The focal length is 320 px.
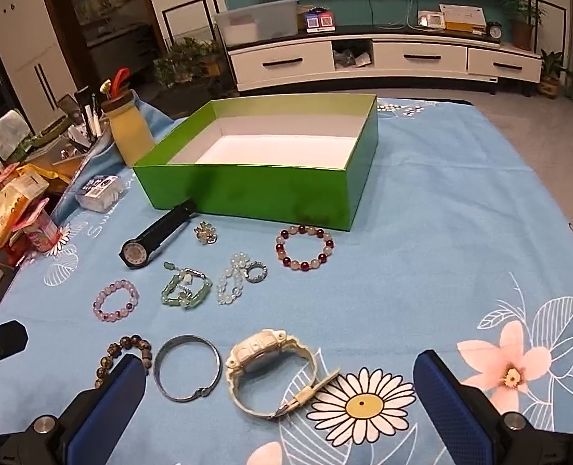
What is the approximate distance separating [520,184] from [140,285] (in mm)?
482

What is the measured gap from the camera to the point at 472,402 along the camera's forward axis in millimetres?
69

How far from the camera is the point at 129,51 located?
2899 mm

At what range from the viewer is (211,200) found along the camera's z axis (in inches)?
14.42

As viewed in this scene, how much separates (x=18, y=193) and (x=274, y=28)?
1.714 metres

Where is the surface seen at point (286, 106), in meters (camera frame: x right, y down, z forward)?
(0.000, -0.193, 0.465)

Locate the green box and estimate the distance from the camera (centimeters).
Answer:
(266,188), 32.2 centimeters

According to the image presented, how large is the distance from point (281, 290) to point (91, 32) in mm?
4244

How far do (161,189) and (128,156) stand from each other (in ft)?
0.728

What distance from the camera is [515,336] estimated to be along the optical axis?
0.669 ft

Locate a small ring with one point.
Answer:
(256, 272)

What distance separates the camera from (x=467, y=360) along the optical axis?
0.202 m

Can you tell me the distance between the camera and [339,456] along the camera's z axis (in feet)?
0.562

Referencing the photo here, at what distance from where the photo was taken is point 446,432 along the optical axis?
7.5 centimetres

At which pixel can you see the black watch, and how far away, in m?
(154,237), 0.340 m

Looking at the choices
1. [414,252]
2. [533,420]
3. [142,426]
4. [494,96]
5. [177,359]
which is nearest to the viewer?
[533,420]

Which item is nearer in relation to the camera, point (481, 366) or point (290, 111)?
point (481, 366)

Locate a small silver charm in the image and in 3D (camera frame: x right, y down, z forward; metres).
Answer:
(205, 233), at (-0.089, 0.000, 0.344)

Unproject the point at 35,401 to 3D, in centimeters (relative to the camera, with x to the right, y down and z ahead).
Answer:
(-26.4, 16.9, 22.2)

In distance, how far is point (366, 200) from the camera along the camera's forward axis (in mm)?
355

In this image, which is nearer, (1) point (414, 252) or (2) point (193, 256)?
(1) point (414, 252)

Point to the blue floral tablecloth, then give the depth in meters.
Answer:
(443, 248), 0.286 meters
